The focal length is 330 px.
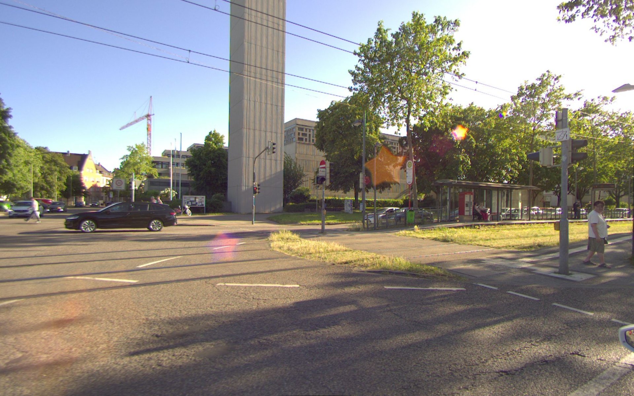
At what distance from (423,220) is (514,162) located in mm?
38375

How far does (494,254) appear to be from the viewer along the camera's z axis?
8705mm

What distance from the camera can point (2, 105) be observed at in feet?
114

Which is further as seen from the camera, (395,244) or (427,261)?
(395,244)

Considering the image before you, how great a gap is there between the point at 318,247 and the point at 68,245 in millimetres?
7356

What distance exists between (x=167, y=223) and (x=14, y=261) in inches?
401

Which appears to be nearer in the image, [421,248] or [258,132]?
[421,248]

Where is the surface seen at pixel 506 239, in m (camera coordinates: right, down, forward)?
(6.82, 1.36, 11.89)

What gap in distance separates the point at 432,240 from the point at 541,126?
21320 millimetres

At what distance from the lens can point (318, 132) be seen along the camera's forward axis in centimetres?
4865

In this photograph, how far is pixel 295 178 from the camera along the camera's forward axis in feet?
139

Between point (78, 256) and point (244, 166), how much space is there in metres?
28.2

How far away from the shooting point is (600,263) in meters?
7.83

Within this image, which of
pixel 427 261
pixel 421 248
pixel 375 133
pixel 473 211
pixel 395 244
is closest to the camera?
pixel 427 261

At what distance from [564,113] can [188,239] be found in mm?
11100

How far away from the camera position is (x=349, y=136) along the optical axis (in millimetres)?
45115

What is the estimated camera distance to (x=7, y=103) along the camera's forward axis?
1370 inches

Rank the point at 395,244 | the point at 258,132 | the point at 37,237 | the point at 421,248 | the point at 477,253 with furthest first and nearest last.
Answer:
1. the point at 258,132
2. the point at 37,237
3. the point at 395,244
4. the point at 421,248
5. the point at 477,253

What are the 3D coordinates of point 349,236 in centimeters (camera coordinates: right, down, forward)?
(115, 133, 1251)

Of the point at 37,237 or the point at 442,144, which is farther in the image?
the point at 442,144

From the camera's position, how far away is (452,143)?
37.0 meters

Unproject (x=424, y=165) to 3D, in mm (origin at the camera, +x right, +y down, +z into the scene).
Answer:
(13883, -4499, 43078)

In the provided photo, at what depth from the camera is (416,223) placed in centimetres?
1807
